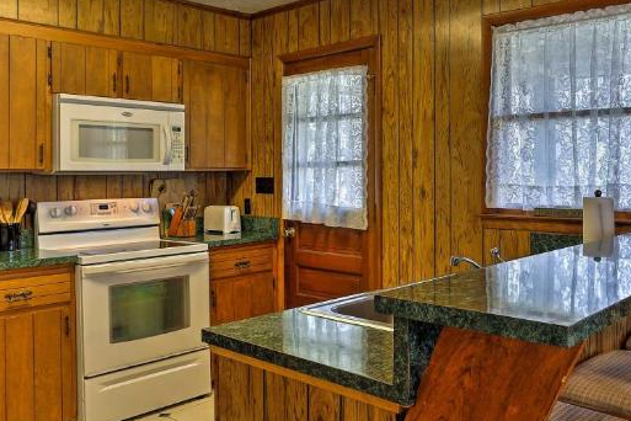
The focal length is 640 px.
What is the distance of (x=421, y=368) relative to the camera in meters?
1.24

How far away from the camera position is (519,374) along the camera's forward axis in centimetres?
111

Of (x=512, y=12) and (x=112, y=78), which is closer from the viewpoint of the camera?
(x=512, y=12)

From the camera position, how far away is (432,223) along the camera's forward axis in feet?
11.5

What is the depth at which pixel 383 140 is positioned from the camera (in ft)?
12.4

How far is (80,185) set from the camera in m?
4.18

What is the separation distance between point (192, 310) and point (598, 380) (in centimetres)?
270

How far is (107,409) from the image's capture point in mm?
3581

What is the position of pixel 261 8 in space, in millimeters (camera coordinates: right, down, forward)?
(-349, -1381, 4485)

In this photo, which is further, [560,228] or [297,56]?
[297,56]

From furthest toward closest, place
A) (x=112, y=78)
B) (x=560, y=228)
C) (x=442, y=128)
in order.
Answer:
(x=112, y=78), (x=442, y=128), (x=560, y=228)

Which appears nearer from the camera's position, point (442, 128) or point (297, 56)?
point (442, 128)

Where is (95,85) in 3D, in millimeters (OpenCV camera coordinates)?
(-1264, -730, 3978)

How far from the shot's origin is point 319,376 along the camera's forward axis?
54.9 inches

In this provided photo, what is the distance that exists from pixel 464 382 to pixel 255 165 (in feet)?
12.0

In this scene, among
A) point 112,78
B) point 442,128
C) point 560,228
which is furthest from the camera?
point 112,78

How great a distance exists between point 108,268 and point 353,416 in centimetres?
250

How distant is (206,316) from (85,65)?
1.62m

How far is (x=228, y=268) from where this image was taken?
164 inches

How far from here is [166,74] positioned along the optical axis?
4.29 metres

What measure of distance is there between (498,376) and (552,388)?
4.0 inches

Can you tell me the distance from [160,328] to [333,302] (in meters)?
1.95

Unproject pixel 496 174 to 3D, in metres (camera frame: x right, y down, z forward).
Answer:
(0.92, -0.18, 3.15)
